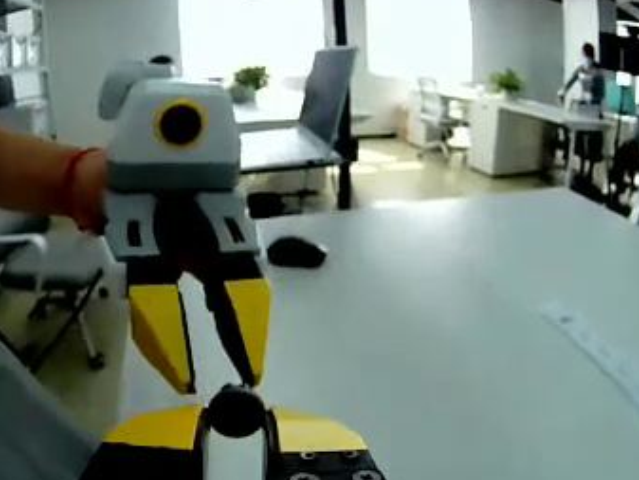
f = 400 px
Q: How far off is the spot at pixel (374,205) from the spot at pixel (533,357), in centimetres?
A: 257.3 cm.
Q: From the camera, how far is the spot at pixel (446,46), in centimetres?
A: 462.8 cm.
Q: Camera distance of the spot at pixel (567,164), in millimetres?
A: 3652 mm.
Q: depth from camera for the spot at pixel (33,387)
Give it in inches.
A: 10.0 in.
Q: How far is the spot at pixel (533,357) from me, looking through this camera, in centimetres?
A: 45.3 cm.
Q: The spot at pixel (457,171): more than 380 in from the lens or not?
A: No.
